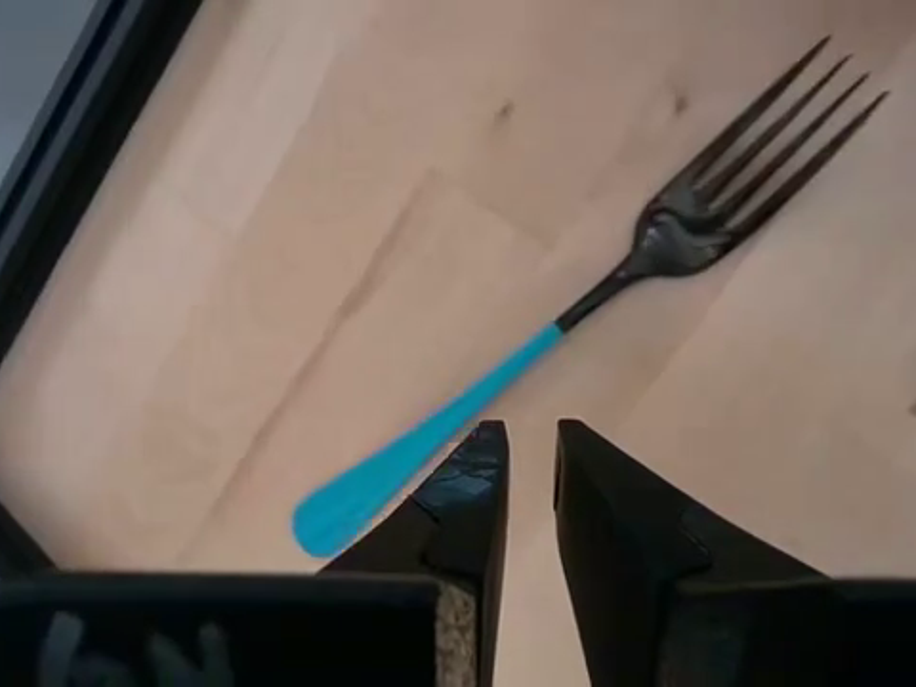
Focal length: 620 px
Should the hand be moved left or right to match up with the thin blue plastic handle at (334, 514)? left
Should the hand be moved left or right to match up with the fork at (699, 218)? right
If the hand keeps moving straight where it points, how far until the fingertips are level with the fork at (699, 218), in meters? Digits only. 0.084
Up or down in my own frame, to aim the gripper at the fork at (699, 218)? up
